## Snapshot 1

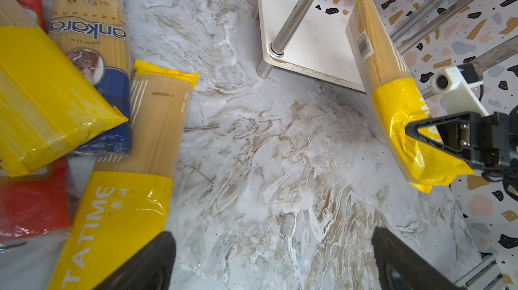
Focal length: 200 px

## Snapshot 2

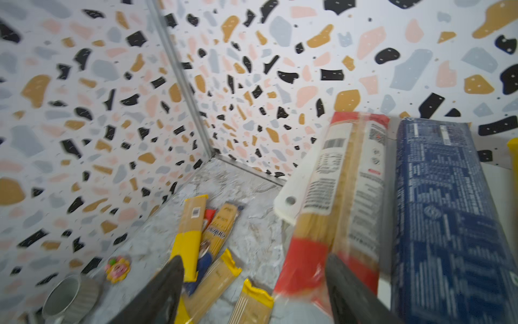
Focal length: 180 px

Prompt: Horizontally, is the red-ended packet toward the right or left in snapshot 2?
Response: right

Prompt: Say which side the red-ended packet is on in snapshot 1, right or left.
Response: left

